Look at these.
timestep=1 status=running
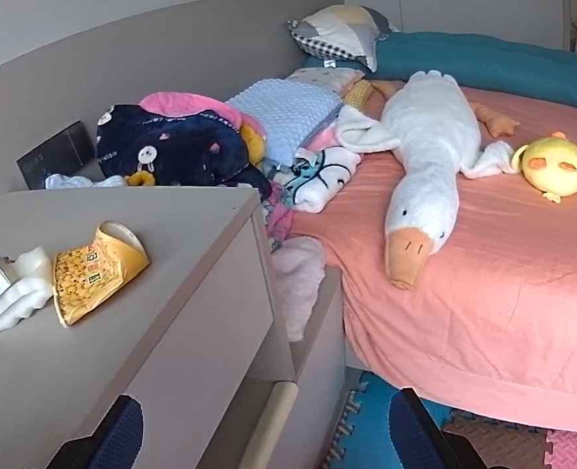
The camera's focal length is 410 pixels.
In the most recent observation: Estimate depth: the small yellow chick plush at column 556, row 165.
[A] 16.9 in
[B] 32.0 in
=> B
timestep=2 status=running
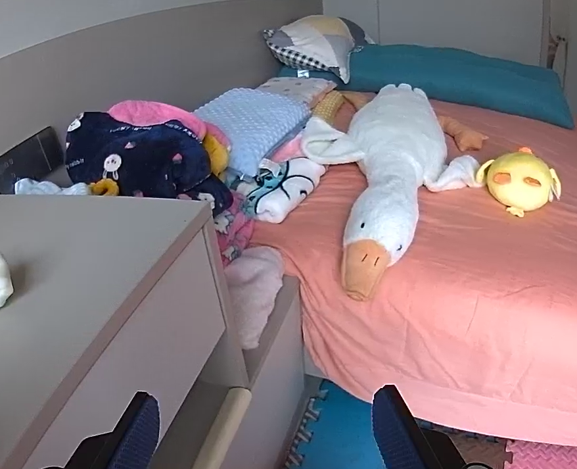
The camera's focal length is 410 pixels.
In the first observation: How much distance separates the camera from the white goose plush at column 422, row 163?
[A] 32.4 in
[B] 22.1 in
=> A
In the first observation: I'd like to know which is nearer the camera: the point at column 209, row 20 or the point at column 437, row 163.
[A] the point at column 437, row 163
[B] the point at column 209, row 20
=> A
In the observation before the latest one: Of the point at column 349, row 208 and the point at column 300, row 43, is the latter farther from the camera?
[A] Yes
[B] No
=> A
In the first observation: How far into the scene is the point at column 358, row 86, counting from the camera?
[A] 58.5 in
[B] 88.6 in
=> A
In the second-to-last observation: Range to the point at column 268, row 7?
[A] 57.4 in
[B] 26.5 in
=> A
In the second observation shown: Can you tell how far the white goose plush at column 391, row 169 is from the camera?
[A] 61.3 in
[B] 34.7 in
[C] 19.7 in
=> B
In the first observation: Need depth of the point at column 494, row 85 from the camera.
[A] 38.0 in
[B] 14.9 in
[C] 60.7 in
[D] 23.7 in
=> C
